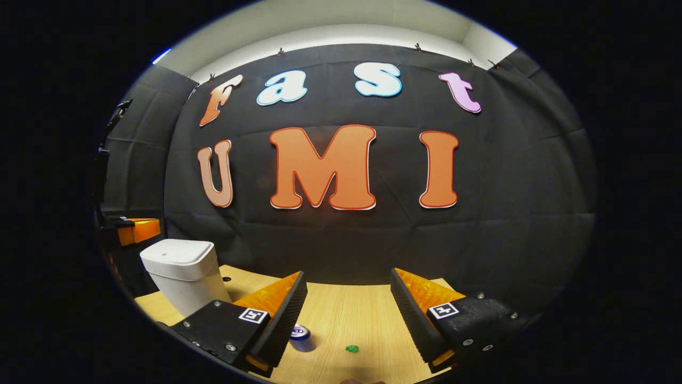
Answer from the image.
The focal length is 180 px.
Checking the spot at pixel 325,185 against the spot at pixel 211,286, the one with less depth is the spot at pixel 211,286.
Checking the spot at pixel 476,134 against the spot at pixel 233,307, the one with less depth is the spot at pixel 233,307.
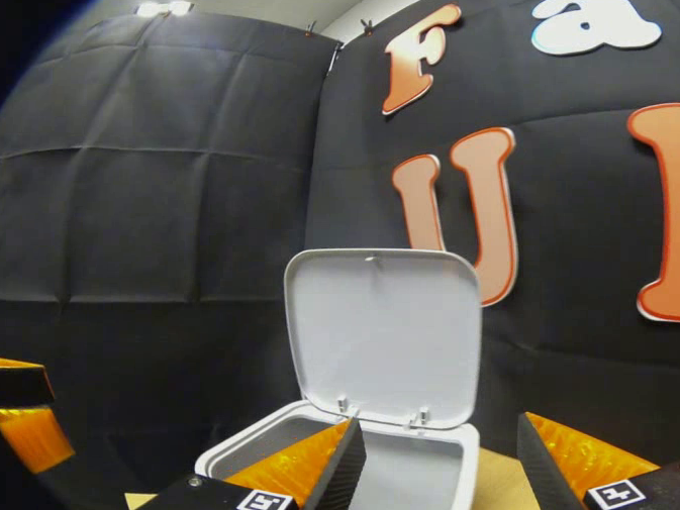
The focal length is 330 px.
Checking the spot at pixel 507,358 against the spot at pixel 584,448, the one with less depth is the spot at pixel 584,448.
